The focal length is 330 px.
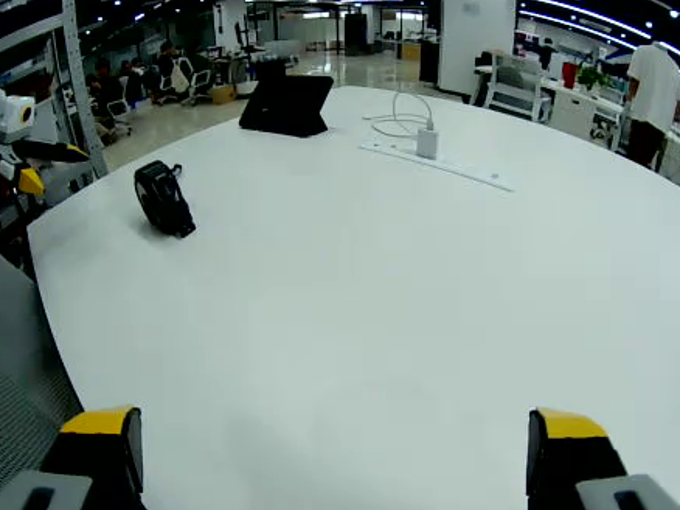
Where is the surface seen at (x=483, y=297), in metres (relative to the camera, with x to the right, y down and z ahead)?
(0.142, 0.042, 0.303)

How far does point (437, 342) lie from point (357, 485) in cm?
13.6

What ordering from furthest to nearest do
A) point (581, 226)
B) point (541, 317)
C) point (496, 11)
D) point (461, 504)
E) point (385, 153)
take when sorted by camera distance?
point (496, 11) → point (385, 153) → point (581, 226) → point (541, 317) → point (461, 504)

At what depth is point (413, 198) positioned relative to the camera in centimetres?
45.6

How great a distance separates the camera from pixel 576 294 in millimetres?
300

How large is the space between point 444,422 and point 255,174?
1.522ft

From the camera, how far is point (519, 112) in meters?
2.352

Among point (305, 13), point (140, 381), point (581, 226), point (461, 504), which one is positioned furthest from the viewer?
point (305, 13)

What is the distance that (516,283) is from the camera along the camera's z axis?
0.317m

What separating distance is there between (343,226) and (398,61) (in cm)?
627.3

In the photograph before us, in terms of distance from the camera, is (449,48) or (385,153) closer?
(385,153)

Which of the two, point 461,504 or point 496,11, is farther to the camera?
point 496,11

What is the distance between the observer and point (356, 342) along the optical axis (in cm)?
26.6

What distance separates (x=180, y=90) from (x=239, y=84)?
102.8 centimetres

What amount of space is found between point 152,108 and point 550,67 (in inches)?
263.13

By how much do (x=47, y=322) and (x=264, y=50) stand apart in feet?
18.922

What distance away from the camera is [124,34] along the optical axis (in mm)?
4291

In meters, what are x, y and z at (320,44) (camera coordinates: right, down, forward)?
(-0.328, -4.050, 5.409)

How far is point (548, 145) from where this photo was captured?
70.9 cm

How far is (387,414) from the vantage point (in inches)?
8.45

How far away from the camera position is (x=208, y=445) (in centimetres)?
19.1

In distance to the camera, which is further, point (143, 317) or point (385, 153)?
point (385, 153)

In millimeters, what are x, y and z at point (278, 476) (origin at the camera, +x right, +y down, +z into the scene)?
(-38, 144, 177)
